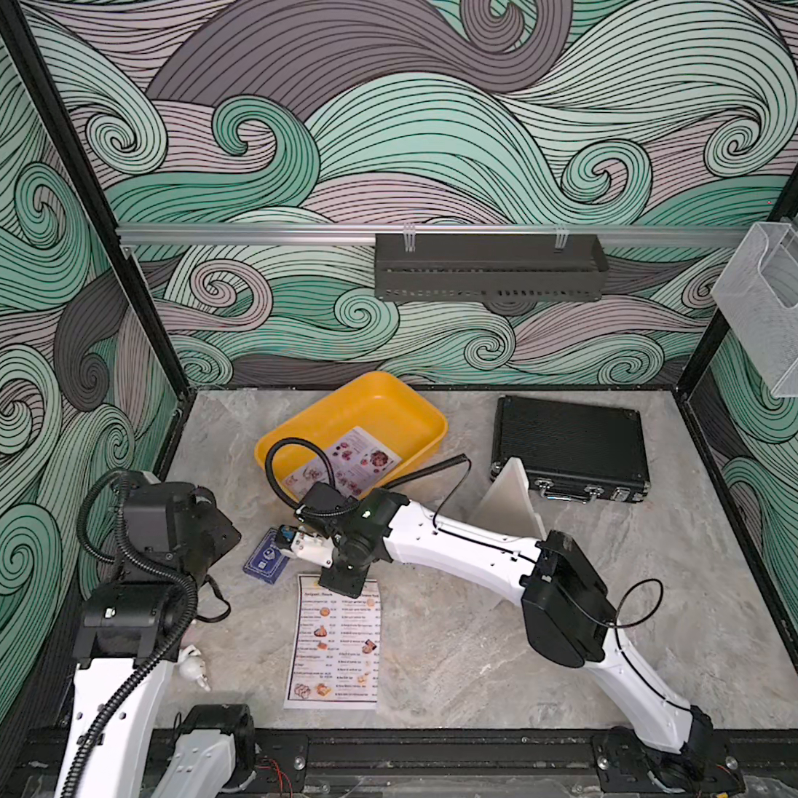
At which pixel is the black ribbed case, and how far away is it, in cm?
(524, 427), 106.8 cm
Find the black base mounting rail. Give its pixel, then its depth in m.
(438, 761), 0.761 m
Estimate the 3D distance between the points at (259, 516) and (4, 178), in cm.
65.1
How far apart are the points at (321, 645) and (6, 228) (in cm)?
77.0
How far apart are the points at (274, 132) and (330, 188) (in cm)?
12.5
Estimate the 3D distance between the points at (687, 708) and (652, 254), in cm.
79.1
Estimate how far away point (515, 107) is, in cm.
82.3
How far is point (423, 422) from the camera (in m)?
1.136
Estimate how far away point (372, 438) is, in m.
1.134
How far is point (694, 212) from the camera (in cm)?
96.0
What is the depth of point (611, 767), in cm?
74.1
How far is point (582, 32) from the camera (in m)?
0.760
